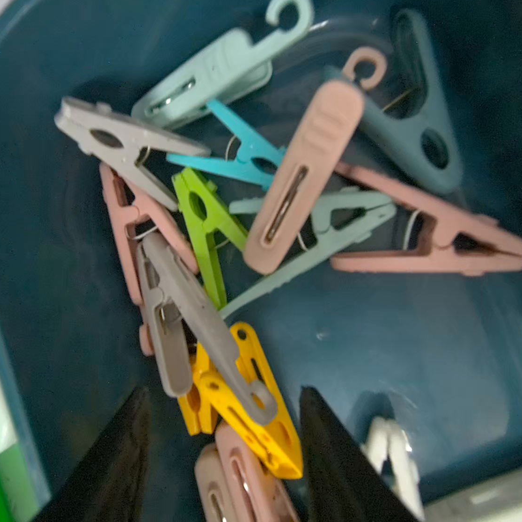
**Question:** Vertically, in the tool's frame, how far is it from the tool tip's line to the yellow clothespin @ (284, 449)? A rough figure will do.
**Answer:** Down 3 cm

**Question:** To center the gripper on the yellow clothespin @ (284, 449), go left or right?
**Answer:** Right

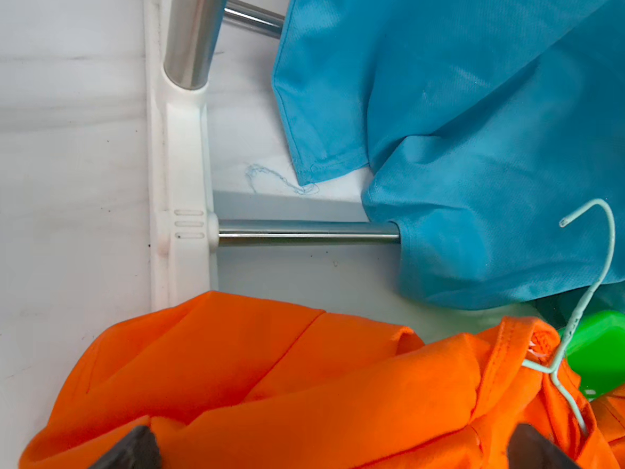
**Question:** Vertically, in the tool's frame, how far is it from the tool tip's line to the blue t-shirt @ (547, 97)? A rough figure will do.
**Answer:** Up 6 cm

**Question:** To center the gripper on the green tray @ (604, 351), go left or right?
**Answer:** Right

